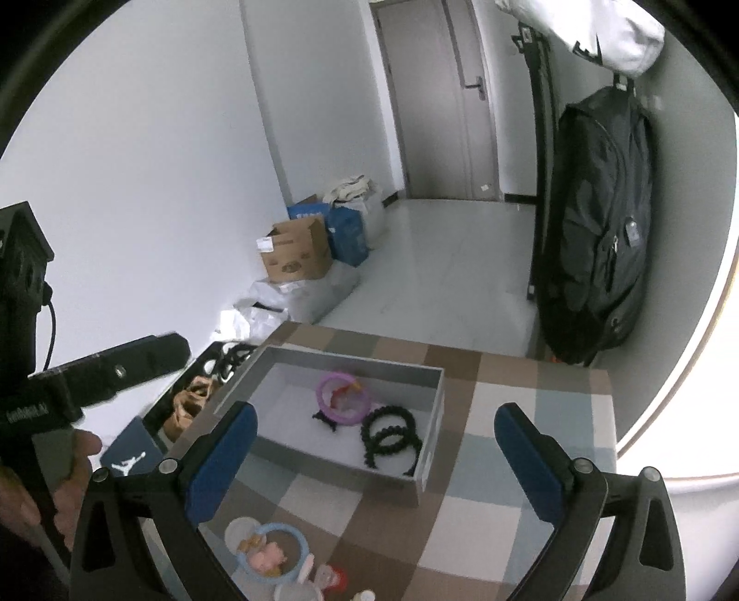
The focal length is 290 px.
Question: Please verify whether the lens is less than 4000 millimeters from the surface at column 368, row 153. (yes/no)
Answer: yes

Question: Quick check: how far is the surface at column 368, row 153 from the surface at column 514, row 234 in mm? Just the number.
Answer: 1222

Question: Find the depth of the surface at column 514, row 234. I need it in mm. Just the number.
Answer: 1528

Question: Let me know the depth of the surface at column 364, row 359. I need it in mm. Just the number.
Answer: 244

